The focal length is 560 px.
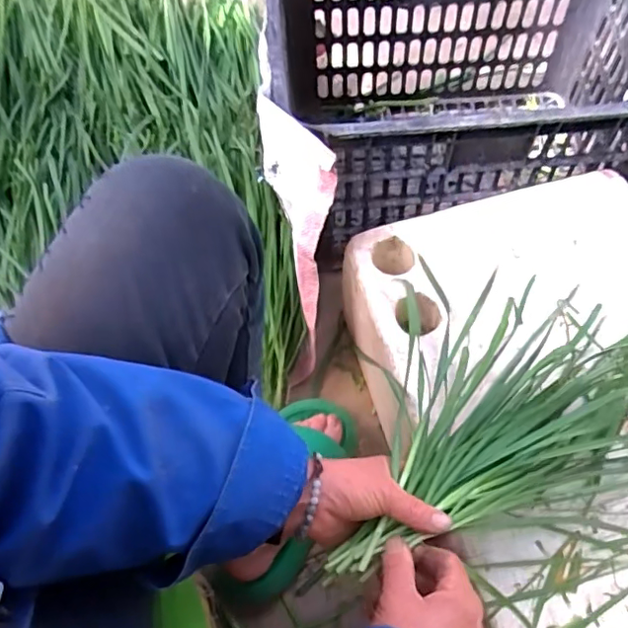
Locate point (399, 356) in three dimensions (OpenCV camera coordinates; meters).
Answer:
(0.092, 0.049, 0.587)

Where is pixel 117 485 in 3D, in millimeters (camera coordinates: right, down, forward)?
(-112, 100, 319)

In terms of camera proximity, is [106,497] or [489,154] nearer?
[106,497]

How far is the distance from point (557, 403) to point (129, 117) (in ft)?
2.190

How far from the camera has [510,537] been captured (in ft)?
1.640

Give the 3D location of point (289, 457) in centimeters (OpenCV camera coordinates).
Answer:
(-1.7, 10.3, 38.5)

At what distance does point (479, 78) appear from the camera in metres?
0.996

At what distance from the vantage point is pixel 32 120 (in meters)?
0.824

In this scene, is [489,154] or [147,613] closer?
[147,613]

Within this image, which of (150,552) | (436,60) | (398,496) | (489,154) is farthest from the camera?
(436,60)

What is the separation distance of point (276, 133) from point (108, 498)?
436 mm

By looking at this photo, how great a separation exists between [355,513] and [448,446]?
0.107 m

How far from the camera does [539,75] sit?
0.983 meters

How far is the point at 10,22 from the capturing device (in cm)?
86.4

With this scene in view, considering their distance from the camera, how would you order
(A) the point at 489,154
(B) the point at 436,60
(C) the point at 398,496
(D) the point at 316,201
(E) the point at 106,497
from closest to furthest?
(E) the point at 106,497 < (C) the point at 398,496 < (D) the point at 316,201 < (A) the point at 489,154 < (B) the point at 436,60

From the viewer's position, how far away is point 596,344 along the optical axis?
22.40 inches

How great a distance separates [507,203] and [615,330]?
20.0cm

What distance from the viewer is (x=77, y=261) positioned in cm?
40.0

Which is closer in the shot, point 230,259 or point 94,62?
point 230,259

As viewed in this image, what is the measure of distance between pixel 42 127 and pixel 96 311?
0.527 meters

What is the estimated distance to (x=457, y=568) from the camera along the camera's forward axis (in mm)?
350

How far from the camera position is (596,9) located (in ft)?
2.895

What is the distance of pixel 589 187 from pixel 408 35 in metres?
0.395
